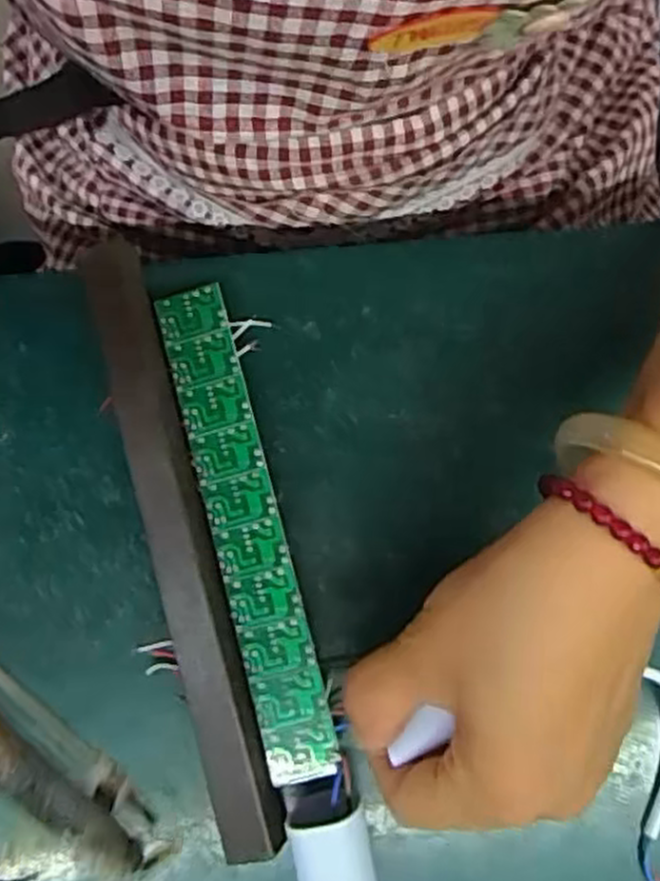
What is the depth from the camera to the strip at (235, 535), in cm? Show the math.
Opposite edges: (189, 292), (309, 782)
Physical size parallel to the image plane ≈ 19.5 cm
Size in pixels = √((309 - 189)² + (782 - 292)²) = 504 px
Focal length ≈ 760 px
Depth = focal length × physical size / size in pixels = 760 × 19.5 / 504 = 29.4 cm
